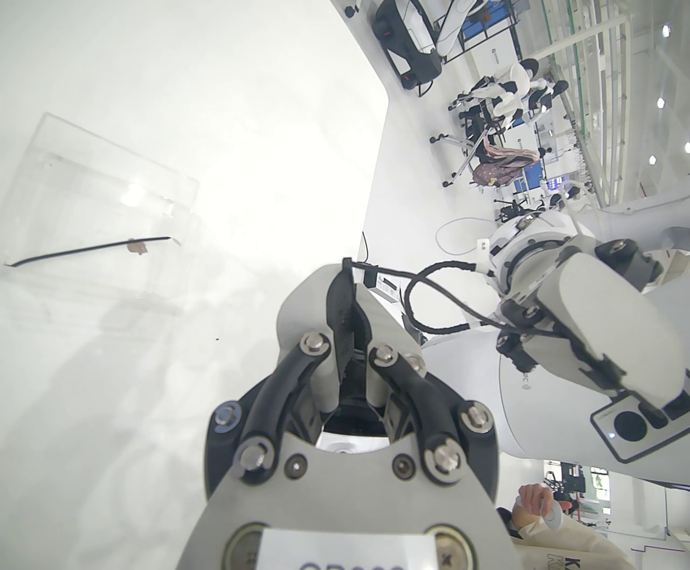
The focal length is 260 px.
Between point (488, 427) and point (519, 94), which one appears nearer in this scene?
point (488, 427)

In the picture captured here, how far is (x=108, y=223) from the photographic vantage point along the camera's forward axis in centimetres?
17.8

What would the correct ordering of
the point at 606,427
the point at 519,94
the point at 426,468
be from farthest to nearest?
the point at 519,94, the point at 606,427, the point at 426,468

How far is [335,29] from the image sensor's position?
442mm

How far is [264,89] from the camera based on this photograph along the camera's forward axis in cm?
30.4

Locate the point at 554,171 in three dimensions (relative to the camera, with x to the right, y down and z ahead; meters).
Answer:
(3.544, -1.980, 4.333)

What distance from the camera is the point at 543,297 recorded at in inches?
3.77

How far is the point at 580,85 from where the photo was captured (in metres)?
4.07

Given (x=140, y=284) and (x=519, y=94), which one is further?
(x=519, y=94)

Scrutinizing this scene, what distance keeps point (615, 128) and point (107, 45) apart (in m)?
6.88

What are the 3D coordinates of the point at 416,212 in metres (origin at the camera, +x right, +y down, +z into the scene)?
(0.573, -0.631, 2.257)

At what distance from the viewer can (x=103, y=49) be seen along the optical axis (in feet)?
0.59

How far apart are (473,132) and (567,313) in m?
4.05

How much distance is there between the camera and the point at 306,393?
0.08 m

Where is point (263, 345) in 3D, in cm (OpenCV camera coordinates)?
(-9.0, 6.2, 26.3)

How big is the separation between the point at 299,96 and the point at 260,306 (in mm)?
299

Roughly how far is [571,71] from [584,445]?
20.986 feet

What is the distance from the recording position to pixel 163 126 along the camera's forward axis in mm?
214

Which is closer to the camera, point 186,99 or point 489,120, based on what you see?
point 186,99

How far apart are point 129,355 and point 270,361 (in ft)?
0.39

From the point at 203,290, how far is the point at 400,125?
2503mm

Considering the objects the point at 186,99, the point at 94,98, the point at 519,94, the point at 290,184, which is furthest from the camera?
the point at 519,94

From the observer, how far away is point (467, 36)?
3.50 m
